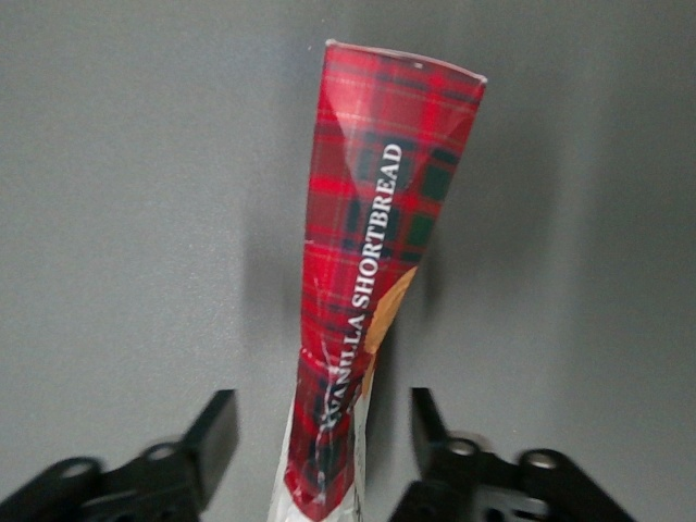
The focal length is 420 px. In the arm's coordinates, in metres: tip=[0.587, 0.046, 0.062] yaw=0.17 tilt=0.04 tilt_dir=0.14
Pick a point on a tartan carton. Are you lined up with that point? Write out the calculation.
Tartan carton: at (376, 272)
Spot straight below the gripper: (319, 401)
Gap right in the picture ≈ 0.020 m
Gap up in the picture ≈ 0.055 m
Picture right, in the arm's axes = (cos(yaw), sin(yaw)) = (cos(0.17), sin(0.17)) = (0.986, 0.169)
Picture up, in the arm's axes = (-sin(yaw), cos(yaw)) = (-0.169, 0.986)
Move = gap right * picture right + gap up * picture up = 0.020 * (0.986, 0.169) + 0.055 * (-0.169, 0.986) = (0.010, 0.058) m
Target = tip + move = (0.587, 0.046) + (0.010, 0.058) = (0.597, 0.104) m
Distance to move = sqrt(0.010^2 + 0.058^2) = 0.059 m
Lined up (within 0.02 m)? 0.059 >= 0.02, so no
